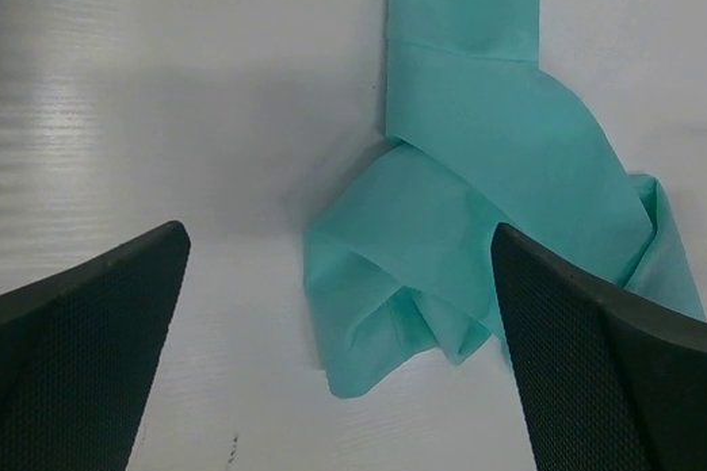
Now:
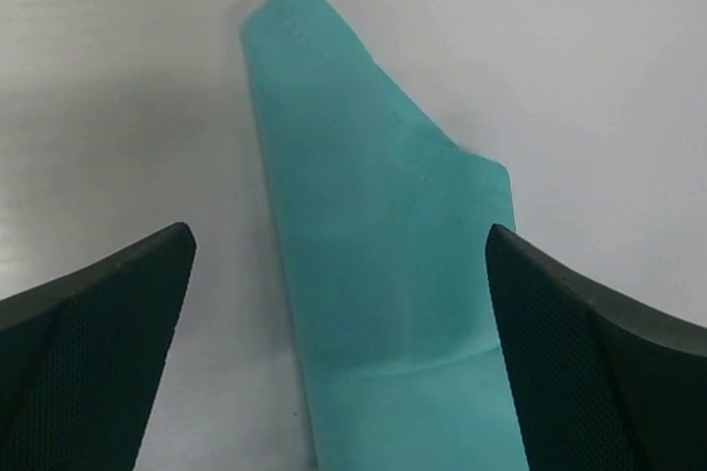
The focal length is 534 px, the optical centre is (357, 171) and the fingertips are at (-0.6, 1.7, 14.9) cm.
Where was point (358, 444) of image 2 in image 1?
[418, 95]
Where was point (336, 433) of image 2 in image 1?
[405, 86]
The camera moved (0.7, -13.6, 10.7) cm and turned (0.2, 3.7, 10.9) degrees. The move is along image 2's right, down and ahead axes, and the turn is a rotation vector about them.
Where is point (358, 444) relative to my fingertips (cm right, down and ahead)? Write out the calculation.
In image 1: (418, 95)
Lens distortion: small
With the camera's turn undone = (418, 95) rotated by (-0.2, -3.7, -10.9) degrees = (368, 90)
Shift in y = 90 - 444 = -354 px
Pixels from centre = 90 - 171 = -81 px
Depth = (focal length · move down - pixels from centre · move ahead) / shift = (534 · (-13.6) - (-81) · 10.7) / (-354) = (-7262.4 - (-866.7)) / (-354) = -6395.7 / (-354) = 18.1 cm
Right of the camera ≈ 0.0 cm
Down from the camera ≈ 9.4 cm
From the fingertips = (right, down, depth) - fingertips = (0.0, 9.4, 18.1) - (-0.6, 1.7, 14.9) = (0.6, 7.7, 3.2) cm
If I closed now, would that point be between the fingertips? no
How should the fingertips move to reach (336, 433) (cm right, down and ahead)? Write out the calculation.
In image 1: (405, 86)
Lens distortion: small
With the camera's turn undone = (405, 86) rotated by (-0.2, -3.7, -10.9) degrees = (354, 84)
Shift in y = 84 - 433 = -349 px
Pixels from centre = 84 - 171 = -87 px
Depth = (focal length · move down - pixels from centre · move ahead) / shift = (534 · (-13.6) - (-87) · 10.7) / (-349) = (-7262.4 - (-930.9)) / (-349) = -6331.5 / (-349) = 18.1 cm
Right of the camera = (x - centre x) · depth / focal length = (336 - 357) · 18.1 / 534 = -0.7 cm
Down from the camera = (y - centre y) · depth / focal length = (433 - 171) · 18.1 / 534 = 8.9 cm
From the fingertips = (right, down, depth) - fingertips = (-0.7, 8.9, 18.1) - (-0.6, 1.7, 14.9) = (-0.1, 7.2, 3.2) cm
If I closed now, would that point be between the fingertips? no
